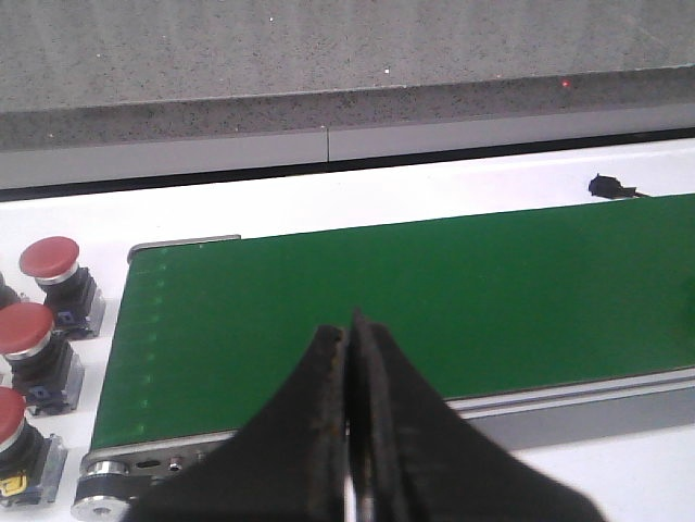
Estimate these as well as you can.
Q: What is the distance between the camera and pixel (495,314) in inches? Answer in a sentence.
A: Pixel (495,314) sits about 13.4 inches away.
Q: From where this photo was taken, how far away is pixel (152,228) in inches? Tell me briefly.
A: Around 19.8 inches.
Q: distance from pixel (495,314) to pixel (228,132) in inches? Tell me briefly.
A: approx 12.4 inches
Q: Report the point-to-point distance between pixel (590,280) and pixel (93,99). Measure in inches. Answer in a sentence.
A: My estimate is 17.3 inches.
